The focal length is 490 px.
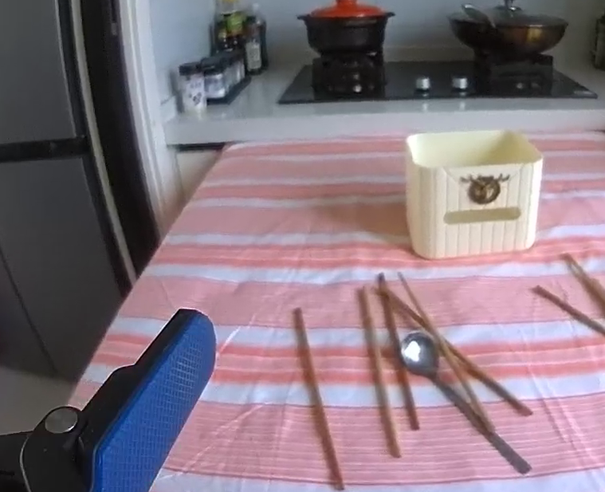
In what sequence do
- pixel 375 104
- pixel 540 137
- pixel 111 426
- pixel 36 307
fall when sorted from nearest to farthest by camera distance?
pixel 111 426
pixel 540 137
pixel 375 104
pixel 36 307

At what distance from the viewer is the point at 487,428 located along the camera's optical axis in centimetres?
37.7

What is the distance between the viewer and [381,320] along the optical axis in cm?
52.3

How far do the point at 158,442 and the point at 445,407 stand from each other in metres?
0.364

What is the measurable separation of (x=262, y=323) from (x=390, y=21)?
46.73 inches

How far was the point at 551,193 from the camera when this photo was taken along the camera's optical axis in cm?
70.3

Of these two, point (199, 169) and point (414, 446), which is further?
point (199, 169)

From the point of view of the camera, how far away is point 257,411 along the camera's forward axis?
1.423 feet

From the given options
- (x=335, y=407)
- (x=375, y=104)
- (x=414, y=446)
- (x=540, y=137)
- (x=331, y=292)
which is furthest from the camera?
(x=375, y=104)

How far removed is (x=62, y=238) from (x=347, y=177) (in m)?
0.790

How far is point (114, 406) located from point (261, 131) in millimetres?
972

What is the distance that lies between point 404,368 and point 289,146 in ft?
2.084

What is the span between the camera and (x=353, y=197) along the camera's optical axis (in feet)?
2.531

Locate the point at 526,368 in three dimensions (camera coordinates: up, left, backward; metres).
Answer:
(-0.123, -0.205, -0.425)

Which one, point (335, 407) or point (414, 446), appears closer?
point (414, 446)

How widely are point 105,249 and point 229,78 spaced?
0.523 m

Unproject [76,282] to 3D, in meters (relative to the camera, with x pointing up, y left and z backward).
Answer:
(-0.115, 0.619, -1.243)

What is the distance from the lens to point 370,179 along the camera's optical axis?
0.826 meters

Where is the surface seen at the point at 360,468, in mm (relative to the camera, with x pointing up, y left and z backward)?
(-179, -38, -367)

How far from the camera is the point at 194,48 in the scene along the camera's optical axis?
1.219m

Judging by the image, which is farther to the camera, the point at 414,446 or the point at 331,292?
the point at 331,292

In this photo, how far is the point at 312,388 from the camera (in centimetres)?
45.0

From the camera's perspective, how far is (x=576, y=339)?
1.456 feet
